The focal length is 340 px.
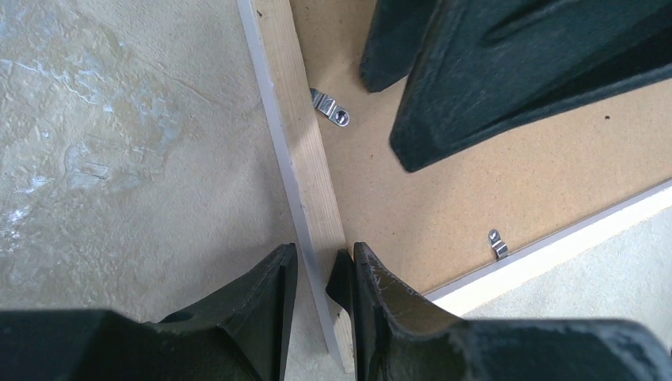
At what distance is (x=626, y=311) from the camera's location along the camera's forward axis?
0.854 ft

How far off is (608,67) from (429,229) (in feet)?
0.374

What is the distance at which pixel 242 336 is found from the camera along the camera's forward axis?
0.070 metres

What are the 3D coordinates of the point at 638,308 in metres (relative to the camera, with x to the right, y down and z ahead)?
(0.235, 0.090, 0.266)

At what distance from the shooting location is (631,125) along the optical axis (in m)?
0.232

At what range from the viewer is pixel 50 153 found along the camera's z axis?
11.9 cm

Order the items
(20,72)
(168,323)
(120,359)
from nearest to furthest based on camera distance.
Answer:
1. (120,359)
2. (168,323)
3. (20,72)

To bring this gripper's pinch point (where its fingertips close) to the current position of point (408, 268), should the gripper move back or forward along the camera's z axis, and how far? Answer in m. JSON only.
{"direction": "forward", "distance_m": 0.027}

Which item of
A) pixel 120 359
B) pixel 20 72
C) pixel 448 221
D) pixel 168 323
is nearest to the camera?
pixel 120 359

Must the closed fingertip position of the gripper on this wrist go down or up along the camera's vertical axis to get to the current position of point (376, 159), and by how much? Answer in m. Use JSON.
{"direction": "up", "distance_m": 0.042}

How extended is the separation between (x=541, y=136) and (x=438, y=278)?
0.104 meters

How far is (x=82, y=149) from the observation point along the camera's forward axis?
0.122 m

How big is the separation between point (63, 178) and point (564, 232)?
0.259m

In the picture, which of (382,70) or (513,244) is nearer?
(382,70)

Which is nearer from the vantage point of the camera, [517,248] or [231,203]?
[231,203]

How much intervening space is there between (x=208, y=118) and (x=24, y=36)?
0.204 ft

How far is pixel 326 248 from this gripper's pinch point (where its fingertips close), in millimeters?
3

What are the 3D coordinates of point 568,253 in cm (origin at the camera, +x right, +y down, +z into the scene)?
(14.4, 3.8, 21.3)

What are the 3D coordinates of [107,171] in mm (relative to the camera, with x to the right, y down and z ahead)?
(-87, -8, 125)

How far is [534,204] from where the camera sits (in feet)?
0.664

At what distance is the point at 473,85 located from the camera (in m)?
0.081

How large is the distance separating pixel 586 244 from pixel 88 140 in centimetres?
27.4

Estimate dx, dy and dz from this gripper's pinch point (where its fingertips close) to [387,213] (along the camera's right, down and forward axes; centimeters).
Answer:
(3.0, -1.5, 2.0)

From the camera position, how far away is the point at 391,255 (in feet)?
0.562

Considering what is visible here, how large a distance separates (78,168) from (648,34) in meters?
0.171

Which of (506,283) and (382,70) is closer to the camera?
(382,70)

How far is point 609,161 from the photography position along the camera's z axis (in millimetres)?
226
